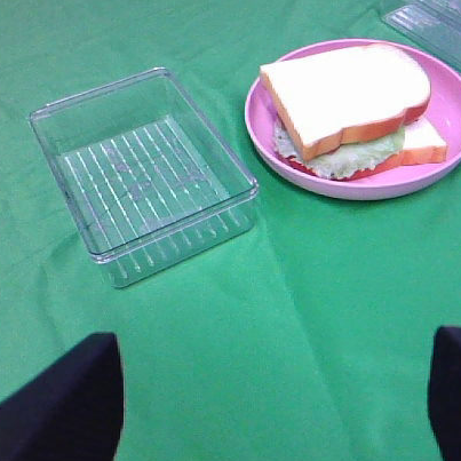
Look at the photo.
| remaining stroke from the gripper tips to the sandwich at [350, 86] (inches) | 16.1 |
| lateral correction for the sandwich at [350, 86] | right |
